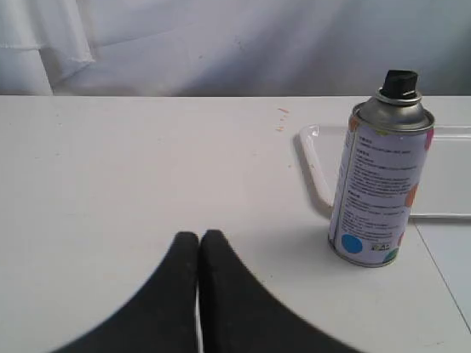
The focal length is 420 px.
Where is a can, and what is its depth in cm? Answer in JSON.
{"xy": [388, 138], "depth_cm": 30.0}
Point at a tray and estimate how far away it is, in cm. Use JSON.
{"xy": [443, 197], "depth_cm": 44.3}
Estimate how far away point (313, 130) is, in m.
0.57
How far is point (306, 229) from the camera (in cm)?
40.7
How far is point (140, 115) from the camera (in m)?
0.64
